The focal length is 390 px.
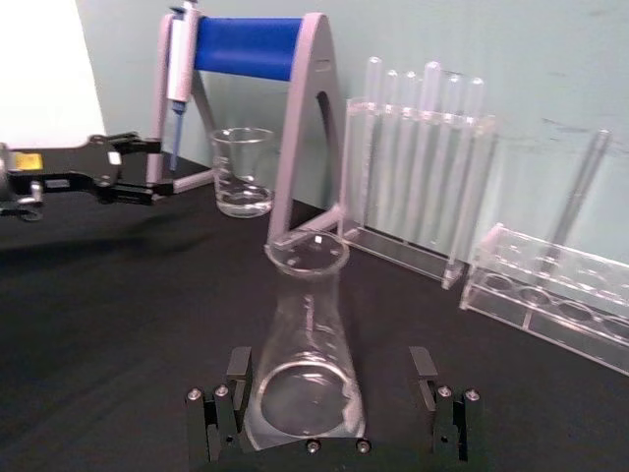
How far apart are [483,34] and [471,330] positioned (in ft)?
0.98

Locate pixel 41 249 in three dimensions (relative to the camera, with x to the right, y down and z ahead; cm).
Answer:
(-34.2, 1.6, 48.6)

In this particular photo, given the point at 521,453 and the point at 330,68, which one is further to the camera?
the point at 330,68

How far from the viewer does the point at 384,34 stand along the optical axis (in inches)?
18.04

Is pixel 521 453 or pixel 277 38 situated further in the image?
pixel 277 38

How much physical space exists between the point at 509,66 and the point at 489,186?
0.414 ft

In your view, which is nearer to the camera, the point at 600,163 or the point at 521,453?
the point at 521,453

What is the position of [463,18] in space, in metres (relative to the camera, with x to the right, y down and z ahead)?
(0.157, -0.226, 0.397)

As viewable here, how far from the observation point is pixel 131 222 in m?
0.56

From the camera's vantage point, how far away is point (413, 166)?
0.49 meters

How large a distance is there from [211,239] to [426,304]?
0.29m

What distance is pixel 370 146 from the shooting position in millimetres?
476

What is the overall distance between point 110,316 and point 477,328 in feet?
1.19

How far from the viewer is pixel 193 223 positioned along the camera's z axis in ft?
1.84

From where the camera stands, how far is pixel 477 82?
35.7 centimetres

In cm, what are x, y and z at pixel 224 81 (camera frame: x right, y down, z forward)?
(-15.2, -27.0, 67.1)

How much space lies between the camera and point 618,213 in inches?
14.56

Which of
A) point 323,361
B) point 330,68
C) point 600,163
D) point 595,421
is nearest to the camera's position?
point 323,361

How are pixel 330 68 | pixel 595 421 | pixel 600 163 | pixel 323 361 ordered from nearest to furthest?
pixel 323 361, pixel 595 421, pixel 600 163, pixel 330 68

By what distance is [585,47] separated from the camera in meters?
0.34

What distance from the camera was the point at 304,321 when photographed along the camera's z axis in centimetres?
22.1

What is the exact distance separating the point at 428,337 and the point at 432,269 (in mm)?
118
